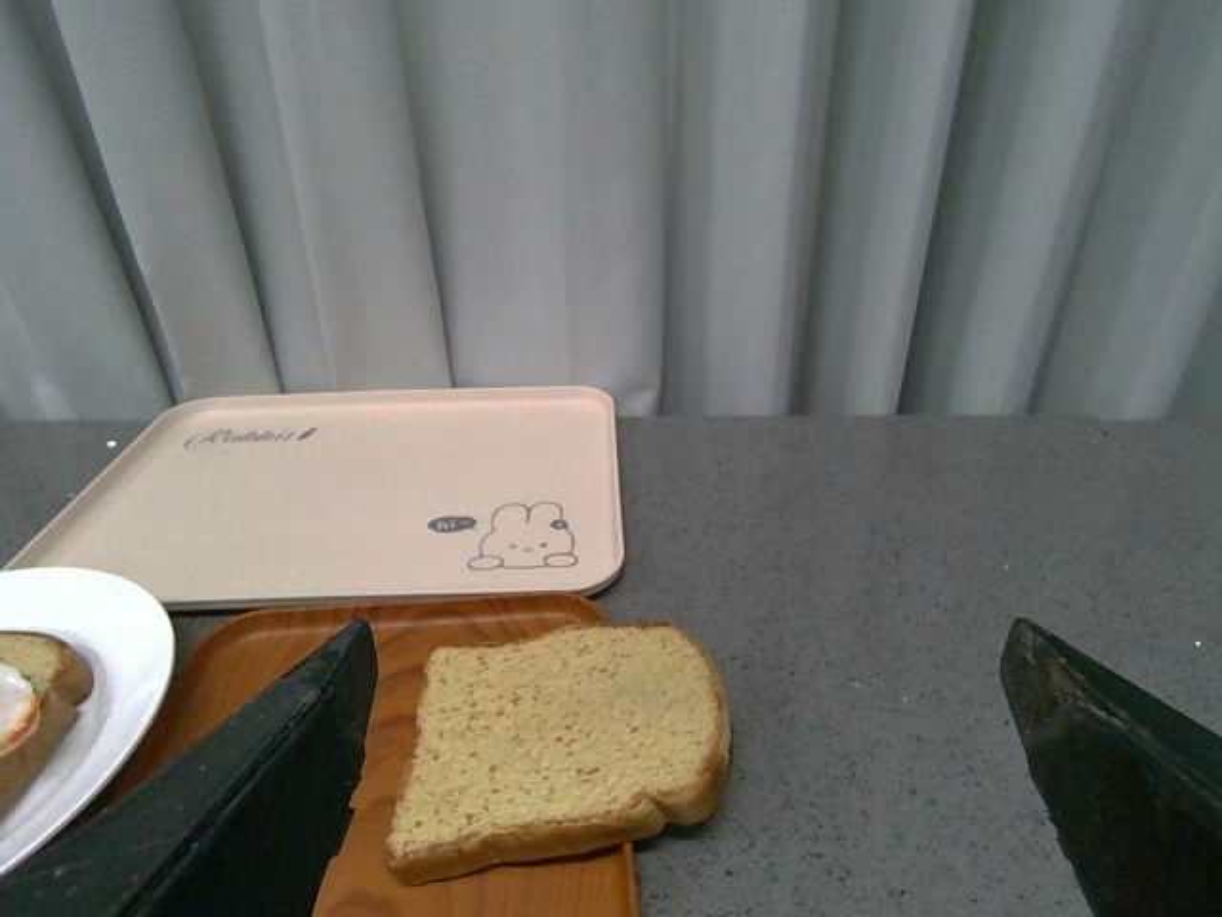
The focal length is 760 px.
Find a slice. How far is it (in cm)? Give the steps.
Pixel: (569, 740)
Edges: (405, 770), (726, 709)
Size in pixels = sqrt((726 - 405)^2 + (770 - 709)^2) = 327 px
Actual size: about 14.1 cm
Depth = focal length * actual size / size in pixels = 760 * 14.1 / 327 = 32.8 cm
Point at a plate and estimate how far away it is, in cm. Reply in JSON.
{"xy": [117, 625], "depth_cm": 39.1}
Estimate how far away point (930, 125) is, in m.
0.541
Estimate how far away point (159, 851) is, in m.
0.062
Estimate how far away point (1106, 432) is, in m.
0.610
